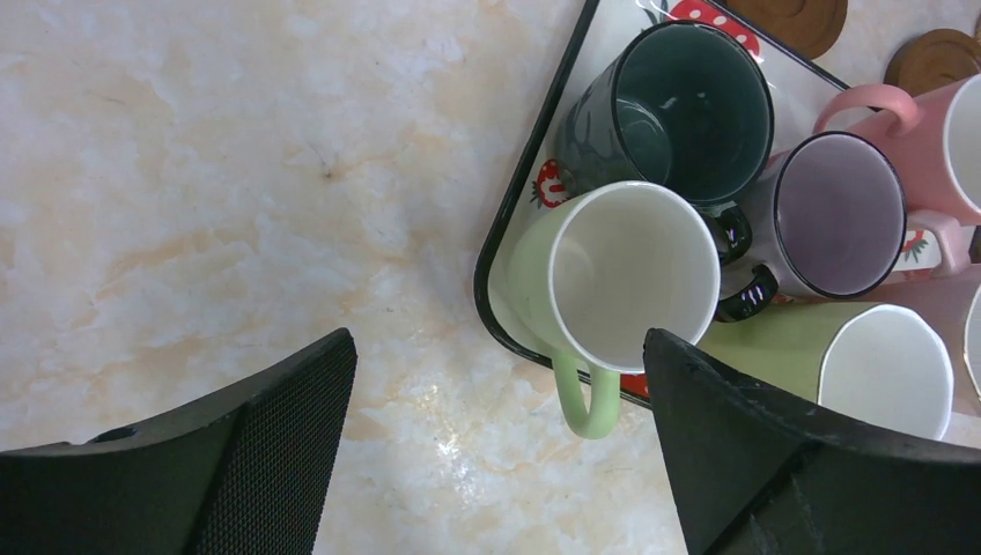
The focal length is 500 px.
> Which side of the frame, right or left, would you cut away to lose the light green cup at (614,259) while keeping the pink cup at (924,130)?
Left
> Which of the light green cup at (614,259) or the pink cup at (924,130) leaves more empty space between itself and the bottom of the image?
The pink cup
> Tap the pink cup at (924,130) on its side nearest the light green cup at (614,259). Does it scoot right or left as the camera sees it?
Right
> If this photo were cropped to just its left half, would most of the tray at (795,72) survive the crop?
No
